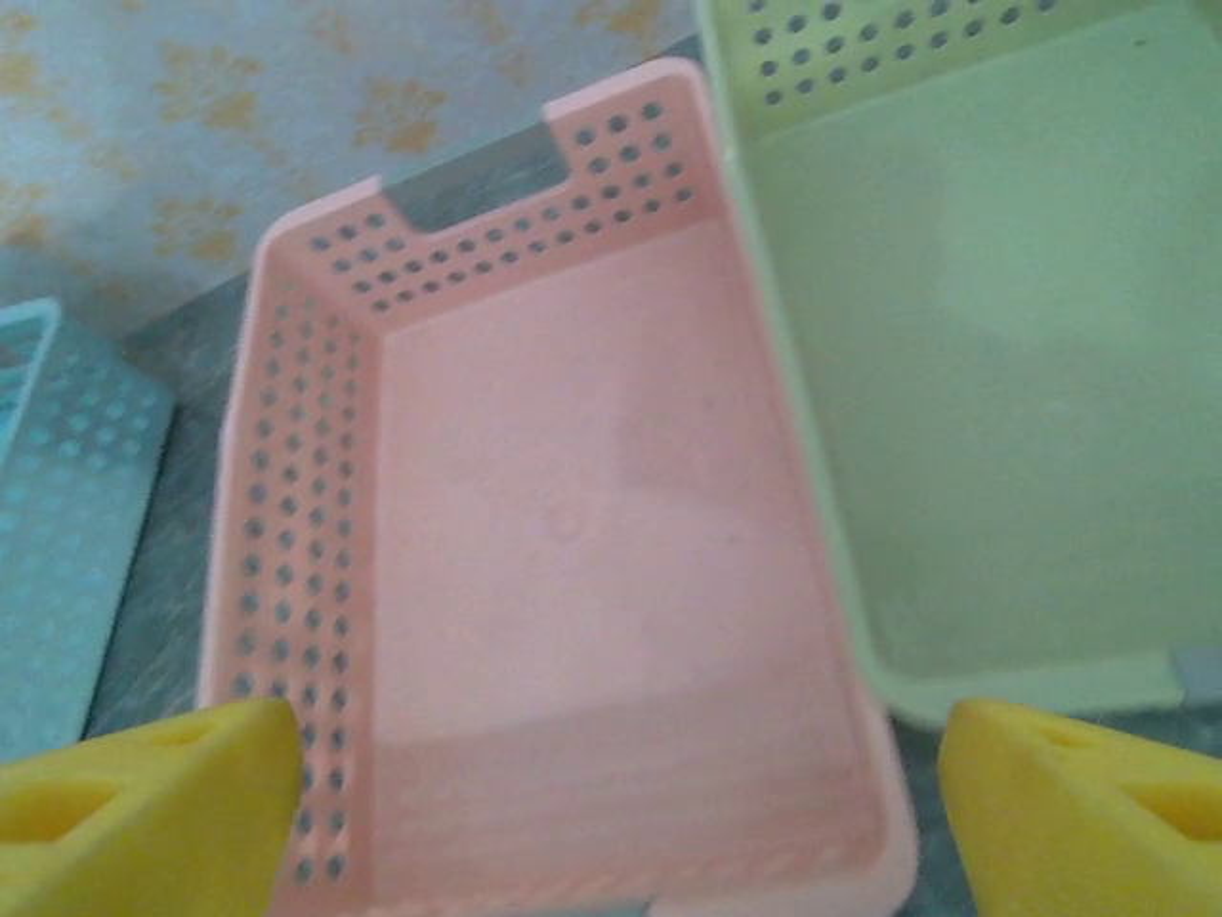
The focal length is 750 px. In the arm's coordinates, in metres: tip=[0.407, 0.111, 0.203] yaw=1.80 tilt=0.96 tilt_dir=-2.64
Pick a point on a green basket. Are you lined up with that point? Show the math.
Green basket: pixel (978, 186)
Going straight down, the gripper lands at: (821, 785)
Offset right in the image ~ 0.095 m
Offset up in the image ~ 0.230 m
Image right, in the arm's axes = (cos(yaw), sin(yaw)) = (cos(1.80), sin(1.80)) = (-0.227, 0.974)
Image up, in the arm's axes = (-sin(yaw), cos(yaw)) = (-0.974, -0.227)
Move = offset right * image right + offset up * image up = 0.095 * (-0.227, 0.974) + 0.230 * (-0.974, -0.227) = (-0.246, 0.040) m
Goal = tip + move = (0.407, 0.111) + (-0.246, 0.040) = (0.161, 0.151) m
Length of the move = sqrt((-0.246)**2 + 0.040**2) = 0.249 m
Lined up (within 0.02 m)? 0.249 >= 0.02, so no
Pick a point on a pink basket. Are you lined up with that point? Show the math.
Pink basket: pixel (520, 543)
Going straight down, the gripper lands at: (821, 785)
Offset right in the image ~ -0.114 m
Offset up in the image ~ 0.097 m
Image right, in the arm's axes = (cos(yaw), sin(yaw)) = (cos(1.80), sin(1.80)) = (-0.227, 0.974)
Image up, in the arm's axes = (-sin(yaw), cos(yaw)) = (-0.974, -0.227)
Move = offset right * image right + offset up * image up = -0.114 * (-0.227, 0.974) + 0.097 * (-0.974, -0.227) = (-0.069, -0.133) m
Goal = tip + move = (0.407, 0.111) + (-0.069, -0.133) = (0.338, -0.022) m
Length of the move = sqrt((-0.069)**2 + (-0.133)**2) = 0.150 m
Lined up (within 0.02 m)? 0.150 >= 0.02, so no
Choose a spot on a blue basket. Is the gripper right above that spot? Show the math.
Blue basket: pixel (83, 419)
Going straight down, the gripper lands at: (821, 785)
Offset right in the image ~ -0.349 m
Offset up in the image ~ 0.179 m
Image right, in the arm's axes = (cos(yaw), sin(yaw)) = (cos(1.80), sin(1.80)) = (-0.227, 0.974)
Image up, in the arm's axes = (-sin(yaw), cos(yaw)) = (-0.974, -0.227)
Move = offset right * image right + offset up * image up = -0.349 * (-0.227, 0.974) + 0.179 * (-0.974, -0.227) = (-0.095, -0.381) m
Goal = tip + move = (0.407, 0.111) + (-0.095, -0.381) = (0.312, -0.270) m
Length of the move = sqrt((-0.095)**2 + (-0.381)**2) = 0.393 m
Lined up (within 0.02 m)? 0.393 >= 0.02, so no
